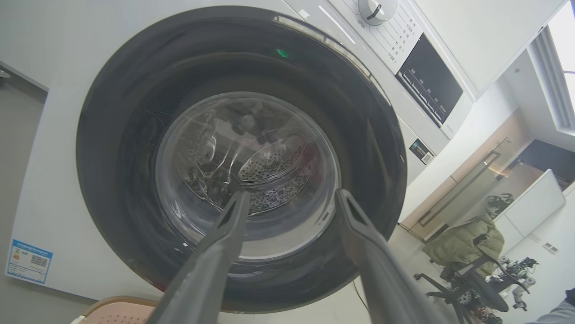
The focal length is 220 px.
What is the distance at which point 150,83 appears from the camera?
26.3 cm

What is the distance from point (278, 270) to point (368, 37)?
41.5 centimetres

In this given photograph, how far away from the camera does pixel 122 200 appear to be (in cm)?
31.7

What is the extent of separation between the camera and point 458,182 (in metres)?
3.237

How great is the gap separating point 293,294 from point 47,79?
0.472m

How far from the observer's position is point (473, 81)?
436mm

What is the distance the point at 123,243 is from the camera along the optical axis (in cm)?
33.1

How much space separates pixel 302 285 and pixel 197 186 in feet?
0.817

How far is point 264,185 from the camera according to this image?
0.403m

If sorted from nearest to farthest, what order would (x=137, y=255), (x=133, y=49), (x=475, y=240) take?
(x=133, y=49)
(x=137, y=255)
(x=475, y=240)

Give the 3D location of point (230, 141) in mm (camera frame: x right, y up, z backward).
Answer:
(-95, 52, -357)

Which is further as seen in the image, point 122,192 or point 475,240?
point 475,240

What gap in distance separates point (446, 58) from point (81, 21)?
56.3 cm

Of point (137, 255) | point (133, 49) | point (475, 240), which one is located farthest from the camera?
point (475, 240)

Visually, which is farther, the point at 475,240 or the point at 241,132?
the point at 475,240

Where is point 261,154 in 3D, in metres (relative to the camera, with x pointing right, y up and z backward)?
(-0.046, 0.033, -0.376)

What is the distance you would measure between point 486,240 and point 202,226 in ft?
7.731

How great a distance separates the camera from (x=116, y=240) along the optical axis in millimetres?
328

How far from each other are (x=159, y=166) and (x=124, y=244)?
13.2 cm

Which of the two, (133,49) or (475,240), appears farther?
(475,240)

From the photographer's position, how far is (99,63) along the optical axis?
0.263 m

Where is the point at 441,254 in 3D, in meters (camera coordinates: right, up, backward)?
(1.371, -0.730, -1.938)

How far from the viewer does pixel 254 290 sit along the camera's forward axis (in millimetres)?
381
